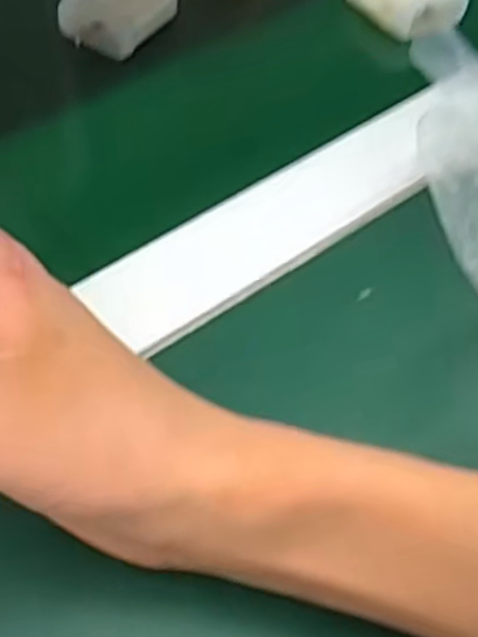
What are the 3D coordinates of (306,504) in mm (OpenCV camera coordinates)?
(17, 47, 206)

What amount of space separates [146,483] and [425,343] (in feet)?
0.462

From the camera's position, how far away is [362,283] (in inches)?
12.64

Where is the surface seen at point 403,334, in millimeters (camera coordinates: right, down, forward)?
(60, 6, 307)

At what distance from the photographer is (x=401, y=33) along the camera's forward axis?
16.78 inches

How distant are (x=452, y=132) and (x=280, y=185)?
0.070 meters

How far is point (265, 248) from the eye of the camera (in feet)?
1.076

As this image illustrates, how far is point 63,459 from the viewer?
19.3 cm

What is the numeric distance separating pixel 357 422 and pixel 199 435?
0.356 ft

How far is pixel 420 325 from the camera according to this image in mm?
306

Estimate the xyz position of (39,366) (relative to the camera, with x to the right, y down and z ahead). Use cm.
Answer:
(-4.9, 1.2, 19.7)

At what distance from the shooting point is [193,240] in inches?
12.95

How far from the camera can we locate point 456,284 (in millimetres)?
310

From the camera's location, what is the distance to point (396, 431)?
296mm

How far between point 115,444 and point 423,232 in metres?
0.176

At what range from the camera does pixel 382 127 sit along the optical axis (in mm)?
361

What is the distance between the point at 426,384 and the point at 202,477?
122 millimetres

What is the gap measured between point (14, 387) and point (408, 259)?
180 millimetres

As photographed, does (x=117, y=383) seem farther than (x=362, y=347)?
No

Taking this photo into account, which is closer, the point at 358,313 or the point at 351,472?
the point at 351,472

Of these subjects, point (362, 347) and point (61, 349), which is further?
point (362, 347)
